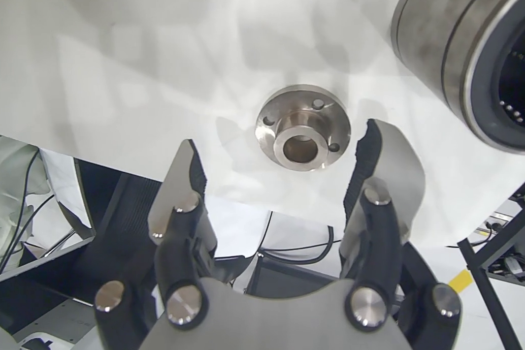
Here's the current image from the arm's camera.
> Is the flange at <301, 129> more than 70mm in width? Yes or no?
no
> Can you tell me whether the flange at <301, 129> or the sleeve at <478, 33> is closer to the camera?
the sleeve
